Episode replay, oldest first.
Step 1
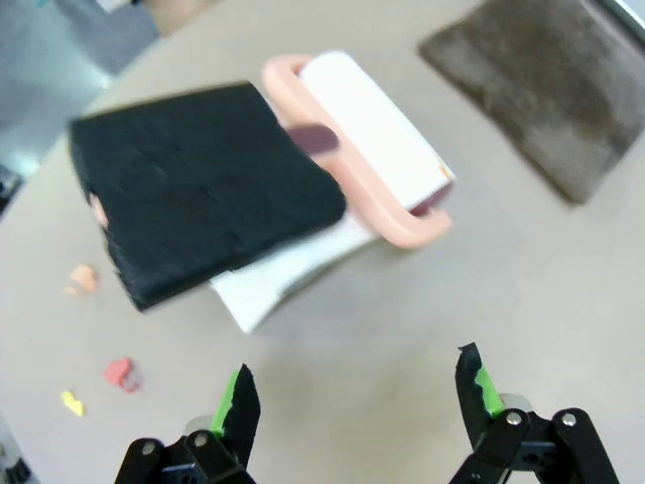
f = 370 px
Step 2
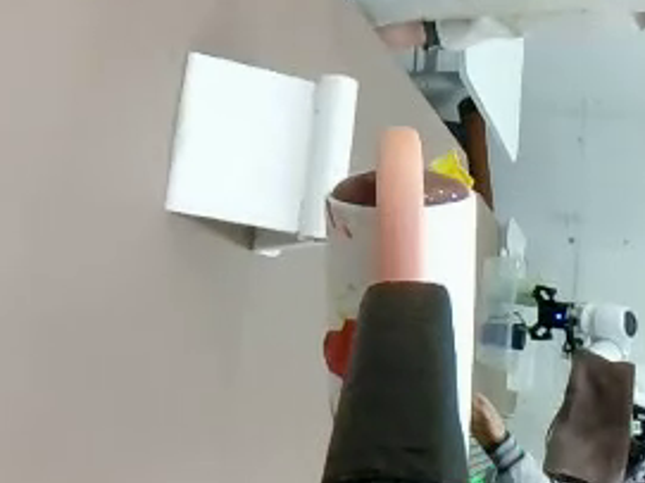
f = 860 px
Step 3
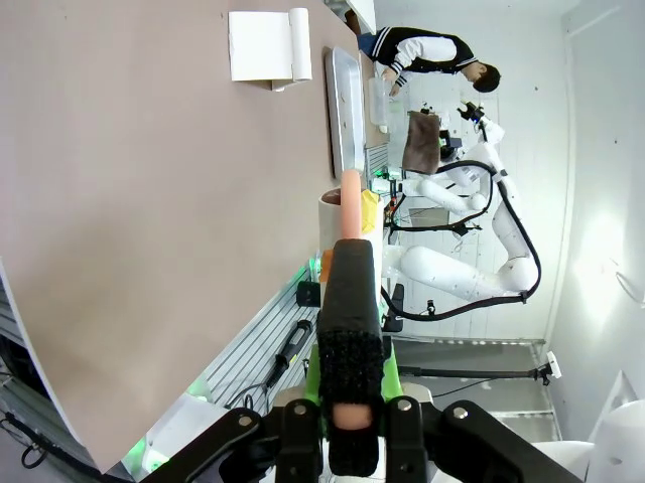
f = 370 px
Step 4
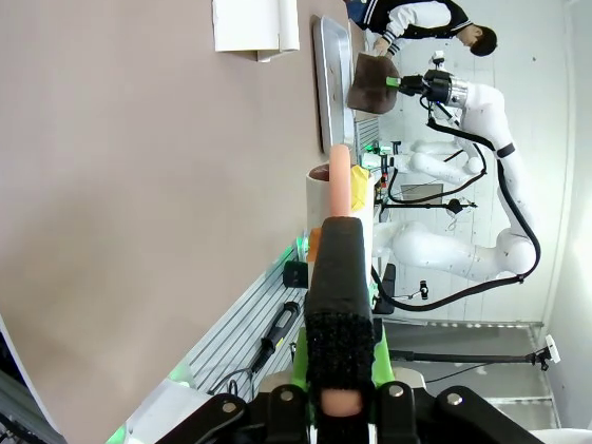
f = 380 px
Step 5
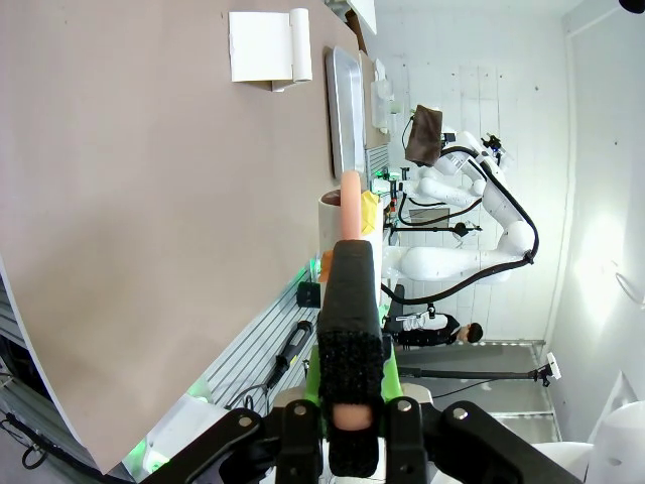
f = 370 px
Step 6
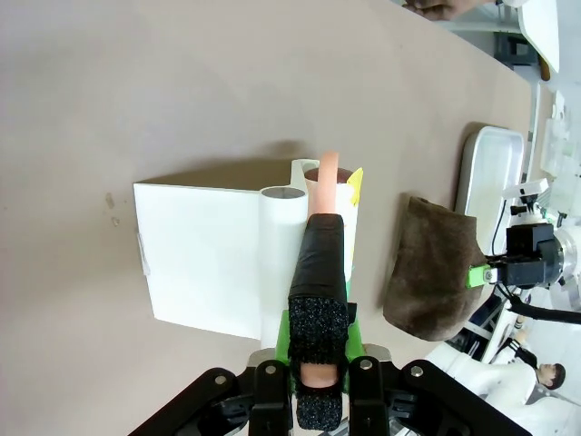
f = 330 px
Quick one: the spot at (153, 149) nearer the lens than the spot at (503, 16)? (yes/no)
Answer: yes
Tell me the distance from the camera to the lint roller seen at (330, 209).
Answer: 0.178 metres
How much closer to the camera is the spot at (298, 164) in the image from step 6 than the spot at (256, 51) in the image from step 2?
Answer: 0.383 metres
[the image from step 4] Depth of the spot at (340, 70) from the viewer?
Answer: 1.046 metres
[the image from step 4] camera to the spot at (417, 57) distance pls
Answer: 3.524 metres
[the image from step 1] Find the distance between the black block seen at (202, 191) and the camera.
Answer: 0.116 metres
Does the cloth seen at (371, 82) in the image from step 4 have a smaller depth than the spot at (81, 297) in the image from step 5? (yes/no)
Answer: no
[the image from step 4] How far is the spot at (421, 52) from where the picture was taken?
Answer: 3.488 metres
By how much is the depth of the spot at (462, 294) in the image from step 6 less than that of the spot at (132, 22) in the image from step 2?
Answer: 0.120 metres
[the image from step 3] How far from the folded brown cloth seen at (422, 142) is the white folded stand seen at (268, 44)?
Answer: 0.593 metres
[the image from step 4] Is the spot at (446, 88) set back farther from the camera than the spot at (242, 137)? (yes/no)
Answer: yes
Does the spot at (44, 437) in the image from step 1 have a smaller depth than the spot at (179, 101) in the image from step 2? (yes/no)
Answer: yes
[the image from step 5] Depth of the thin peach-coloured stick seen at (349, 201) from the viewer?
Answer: 0.191 metres
